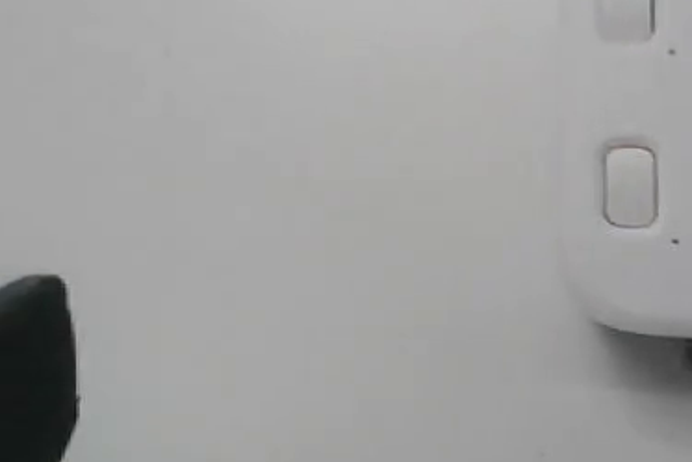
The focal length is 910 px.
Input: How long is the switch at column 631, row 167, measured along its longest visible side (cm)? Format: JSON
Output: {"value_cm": 1.8}
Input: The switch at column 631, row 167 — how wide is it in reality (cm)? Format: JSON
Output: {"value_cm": 1.1}
